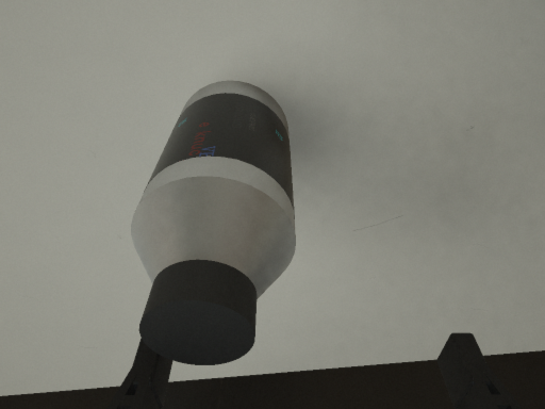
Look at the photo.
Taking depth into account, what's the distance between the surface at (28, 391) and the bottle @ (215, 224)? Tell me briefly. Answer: Looks like 14.9 in.
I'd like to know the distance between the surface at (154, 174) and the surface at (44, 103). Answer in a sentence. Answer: The distance is about 3.7 in.
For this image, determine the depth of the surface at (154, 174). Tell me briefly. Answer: Approximately 4.8 in.
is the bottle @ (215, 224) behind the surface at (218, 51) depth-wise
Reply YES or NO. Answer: NO
